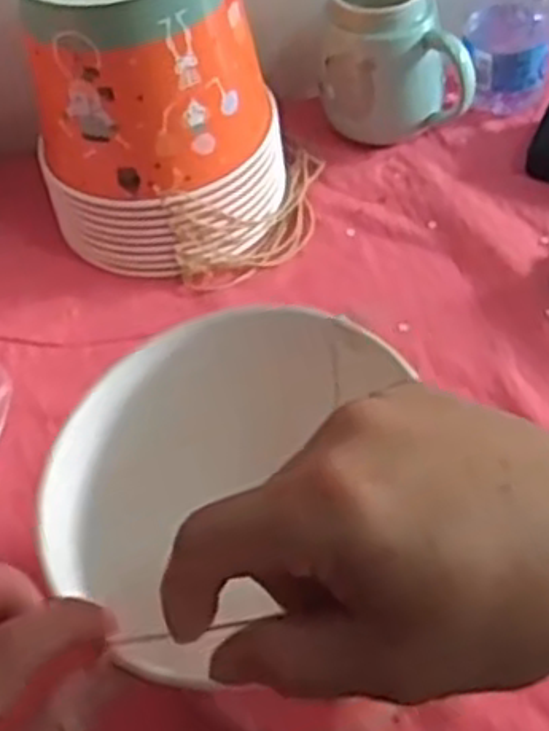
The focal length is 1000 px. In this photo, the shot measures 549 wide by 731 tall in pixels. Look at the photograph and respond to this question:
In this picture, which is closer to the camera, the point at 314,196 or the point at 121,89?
the point at 121,89

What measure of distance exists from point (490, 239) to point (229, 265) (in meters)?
0.173

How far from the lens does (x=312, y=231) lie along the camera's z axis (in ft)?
2.225

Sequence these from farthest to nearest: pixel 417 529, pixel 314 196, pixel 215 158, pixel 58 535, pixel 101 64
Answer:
1. pixel 314 196
2. pixel 215 158
3. pixel 101 64
4. pixel 58 535
5. pixel 417 529

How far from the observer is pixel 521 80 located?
2.381 ft

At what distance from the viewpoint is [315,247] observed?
671 millimetres

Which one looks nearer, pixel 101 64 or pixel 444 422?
pixel 444 422

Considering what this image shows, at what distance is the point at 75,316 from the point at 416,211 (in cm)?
24.1

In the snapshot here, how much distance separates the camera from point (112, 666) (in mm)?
366

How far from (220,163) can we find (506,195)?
20.6 centimetres

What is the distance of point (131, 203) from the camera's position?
2.049ft

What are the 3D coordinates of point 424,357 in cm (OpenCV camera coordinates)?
(9.1, -0.6, 61.1)

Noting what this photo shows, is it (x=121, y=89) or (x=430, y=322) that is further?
(x=430, y=322)

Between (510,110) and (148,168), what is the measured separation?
0.999 ft

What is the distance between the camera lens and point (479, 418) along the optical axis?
0.297m

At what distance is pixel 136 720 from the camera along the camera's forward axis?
0.480m

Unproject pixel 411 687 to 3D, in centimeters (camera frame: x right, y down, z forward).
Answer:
(3.6, 8.4, 28.0)

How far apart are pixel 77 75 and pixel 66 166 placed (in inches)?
3.42

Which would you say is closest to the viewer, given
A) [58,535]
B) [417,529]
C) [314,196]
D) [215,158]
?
[417,529]

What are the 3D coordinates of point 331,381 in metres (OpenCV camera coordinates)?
(0.025, 0.006, 0.446)

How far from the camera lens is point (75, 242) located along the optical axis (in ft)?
2.251

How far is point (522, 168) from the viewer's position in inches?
27.34

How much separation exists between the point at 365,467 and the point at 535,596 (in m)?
0.054
